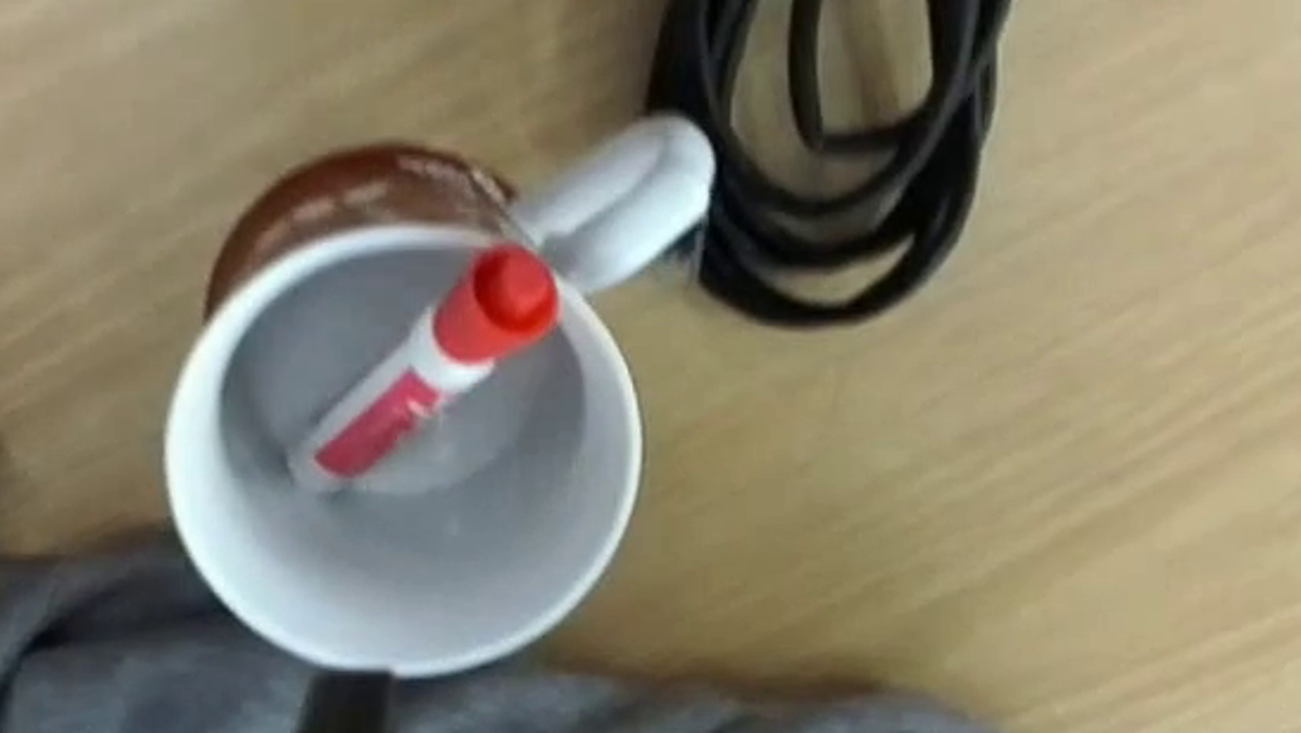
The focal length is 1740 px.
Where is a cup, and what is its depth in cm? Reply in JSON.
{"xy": [407, 574], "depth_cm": 38.6}
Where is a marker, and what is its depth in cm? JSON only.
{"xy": [491, 317], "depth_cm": 32.3}
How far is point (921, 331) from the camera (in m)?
0.438
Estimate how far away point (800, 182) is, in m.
0.423
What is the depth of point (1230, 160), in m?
0.429
